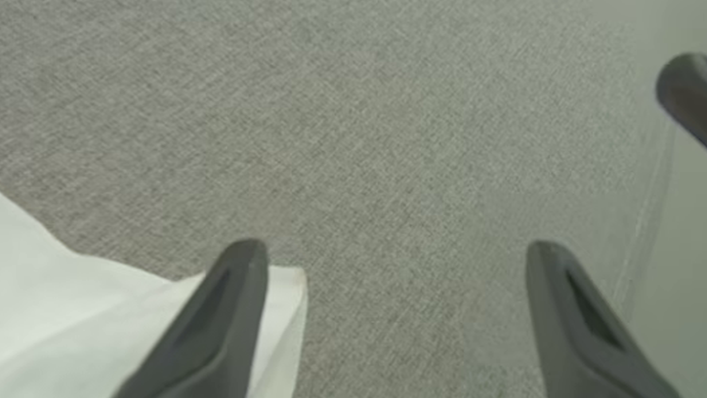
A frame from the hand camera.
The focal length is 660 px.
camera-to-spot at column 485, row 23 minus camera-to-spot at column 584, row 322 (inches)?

8.0in

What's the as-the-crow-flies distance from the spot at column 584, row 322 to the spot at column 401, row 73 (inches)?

6.8in

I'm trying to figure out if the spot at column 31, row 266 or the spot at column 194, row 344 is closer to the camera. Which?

The spot at column 194, row 344

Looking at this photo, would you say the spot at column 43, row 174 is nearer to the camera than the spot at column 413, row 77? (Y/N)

Y

